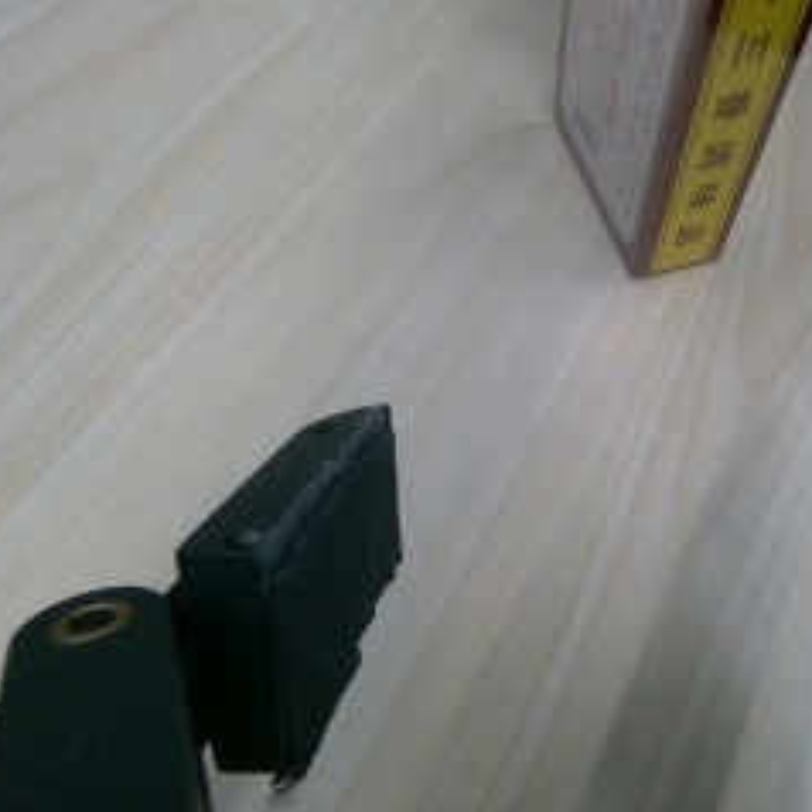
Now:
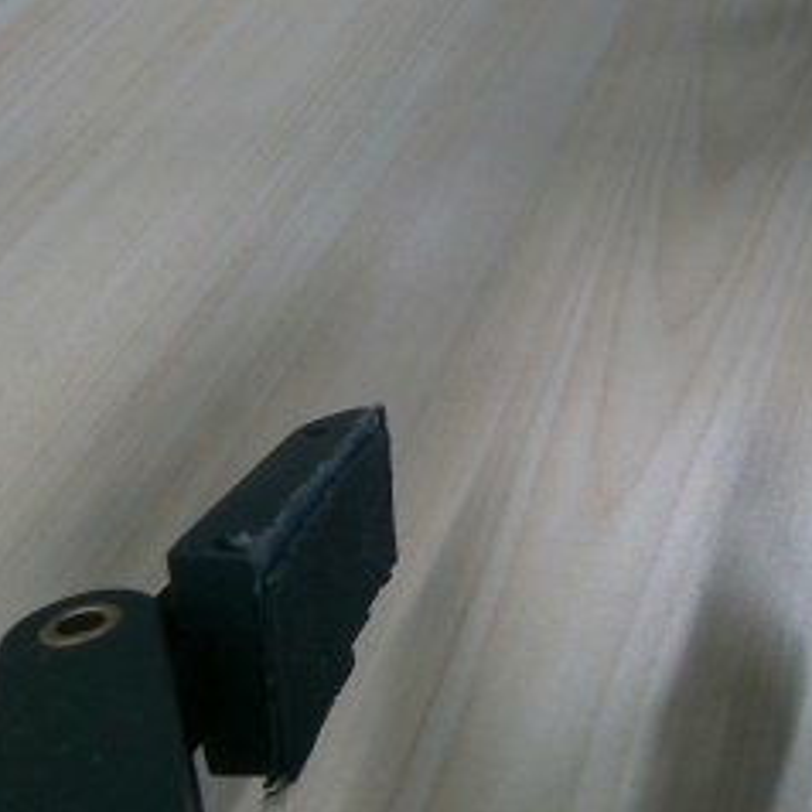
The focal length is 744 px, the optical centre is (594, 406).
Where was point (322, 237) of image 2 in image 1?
[453, 301]
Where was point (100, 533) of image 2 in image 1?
hidden
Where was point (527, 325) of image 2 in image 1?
[623, 383]
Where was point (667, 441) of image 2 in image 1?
[743, 490]
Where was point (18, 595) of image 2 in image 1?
hidden
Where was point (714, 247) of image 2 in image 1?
[794, 316]
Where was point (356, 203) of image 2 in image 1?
[482, 272]
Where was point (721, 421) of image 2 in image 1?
[793, 474]
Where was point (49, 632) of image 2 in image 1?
on the gripper
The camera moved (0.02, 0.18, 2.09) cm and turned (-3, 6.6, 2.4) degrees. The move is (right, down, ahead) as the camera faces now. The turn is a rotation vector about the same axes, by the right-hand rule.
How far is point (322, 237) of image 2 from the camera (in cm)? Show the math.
In image 1: (453, 301)
Lens distortion: small
With the camera's turn undone = (453, 301) rotated by (3, -6.6, -2.4) degrees = (355, 265)
Parallax in x = 355 - 322 = 33 px
Pixels from centre = 355 - 594 = -239 px
Depth = (focal length · move right - pixels from centre · move ahead) / parallax = (744 · 0.02 - (-239) · 2.09) / 33 = (14.88 - (-499.51)) / 33 = 514.39 / 33 = 15.6 cm
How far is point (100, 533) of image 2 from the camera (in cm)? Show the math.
In image 1: hidden, so can't triangulate
Estimated depth ≈ 11.7 cm
